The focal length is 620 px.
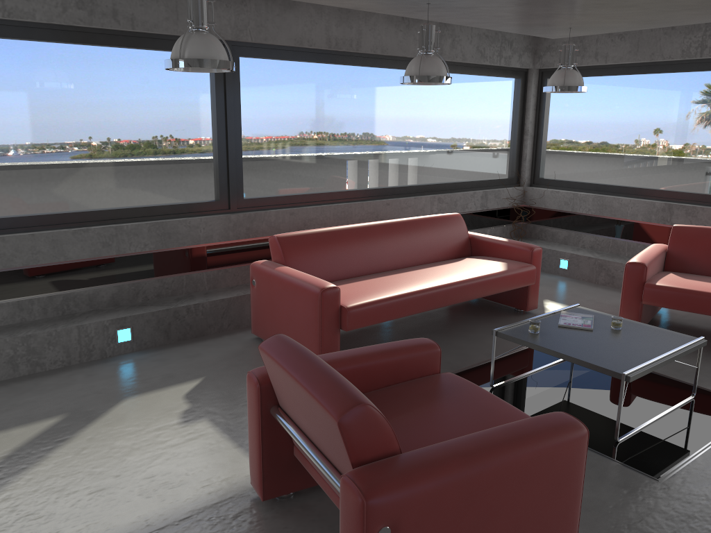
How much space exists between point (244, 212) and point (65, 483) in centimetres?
304

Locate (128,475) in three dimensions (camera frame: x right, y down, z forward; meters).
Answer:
(-1.18, 1.09, 3.21)

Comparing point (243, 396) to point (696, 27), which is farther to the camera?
point (696, 27)

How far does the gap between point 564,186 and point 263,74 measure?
165 inches

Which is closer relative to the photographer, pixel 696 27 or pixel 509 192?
pixel 696 27

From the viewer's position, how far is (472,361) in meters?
4.78

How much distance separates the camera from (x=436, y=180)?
7.30m

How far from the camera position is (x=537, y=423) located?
2.40 m

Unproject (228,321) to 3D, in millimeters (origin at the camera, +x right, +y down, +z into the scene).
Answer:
(-1107, 482, 5378)

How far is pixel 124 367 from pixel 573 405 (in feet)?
10.5

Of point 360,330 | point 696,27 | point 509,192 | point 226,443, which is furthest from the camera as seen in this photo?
point 509,192

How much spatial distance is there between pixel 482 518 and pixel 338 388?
0.69 metres

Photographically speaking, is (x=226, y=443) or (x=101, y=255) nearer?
(x=226, y=443)

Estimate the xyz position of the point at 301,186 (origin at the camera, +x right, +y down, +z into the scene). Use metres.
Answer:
(-0.54, -0.80, 6.14)

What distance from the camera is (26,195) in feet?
15.2

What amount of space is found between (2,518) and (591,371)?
152 inches

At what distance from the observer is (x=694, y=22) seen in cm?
518

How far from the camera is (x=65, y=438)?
3.56 metres

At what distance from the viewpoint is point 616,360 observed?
3.71 m

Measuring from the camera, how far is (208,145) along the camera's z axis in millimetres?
5445

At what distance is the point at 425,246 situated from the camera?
19.5 feet

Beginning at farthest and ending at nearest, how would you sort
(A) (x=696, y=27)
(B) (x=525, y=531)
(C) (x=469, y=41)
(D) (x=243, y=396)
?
1. (C) (x=469, y=41)
2. (A) (x=696, y=27)
3. (D) (x=243, y=396)
4. (B) (x=525, y=531)

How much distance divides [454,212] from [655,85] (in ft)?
8.51
